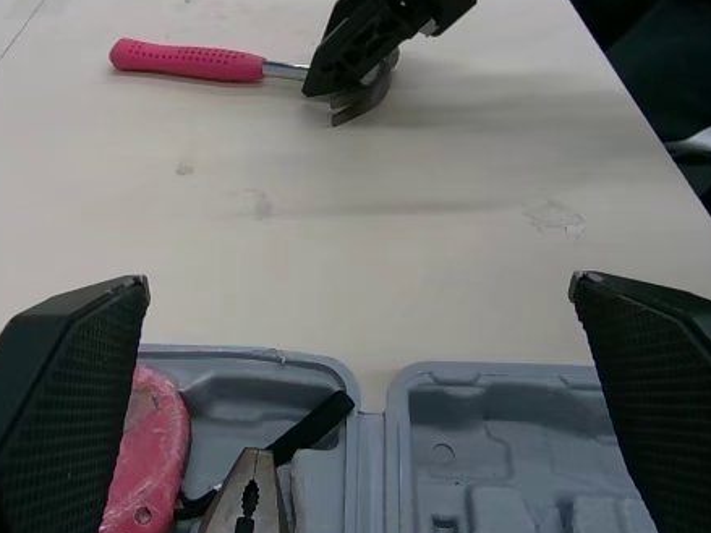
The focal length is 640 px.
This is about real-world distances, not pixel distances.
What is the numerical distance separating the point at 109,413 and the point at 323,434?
124 millimetres

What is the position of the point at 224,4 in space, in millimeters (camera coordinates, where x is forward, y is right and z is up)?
(438, -93, 186)

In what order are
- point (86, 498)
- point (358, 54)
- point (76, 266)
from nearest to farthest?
point (86, 498) → point (76, 266) → point (358, 54)

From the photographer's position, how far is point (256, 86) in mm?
362

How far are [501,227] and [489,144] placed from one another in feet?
0.184

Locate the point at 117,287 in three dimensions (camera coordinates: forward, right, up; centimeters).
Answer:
(8.8, -3.4, -0.3)

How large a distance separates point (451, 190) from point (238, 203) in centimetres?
9.8

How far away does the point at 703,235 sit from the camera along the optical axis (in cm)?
27.9

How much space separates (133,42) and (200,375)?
0.834 ft

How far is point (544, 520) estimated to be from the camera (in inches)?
7.42

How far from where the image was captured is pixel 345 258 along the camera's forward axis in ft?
0.882

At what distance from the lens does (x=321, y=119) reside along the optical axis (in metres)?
0.335

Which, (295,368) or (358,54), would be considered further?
(358,54)

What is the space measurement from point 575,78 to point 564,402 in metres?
0.217

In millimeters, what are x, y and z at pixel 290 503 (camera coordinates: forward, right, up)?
(191, -19, -70)

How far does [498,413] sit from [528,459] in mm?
17

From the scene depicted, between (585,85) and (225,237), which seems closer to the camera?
(225,237)

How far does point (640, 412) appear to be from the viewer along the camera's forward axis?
0.280 feet

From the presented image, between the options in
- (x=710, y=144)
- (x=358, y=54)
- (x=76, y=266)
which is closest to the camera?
(x=76, y=266)

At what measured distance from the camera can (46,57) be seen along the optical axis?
399 millimetres

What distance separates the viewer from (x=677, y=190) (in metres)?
0.299

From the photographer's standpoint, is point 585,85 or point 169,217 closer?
point 169,217

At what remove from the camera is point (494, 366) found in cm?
21.4
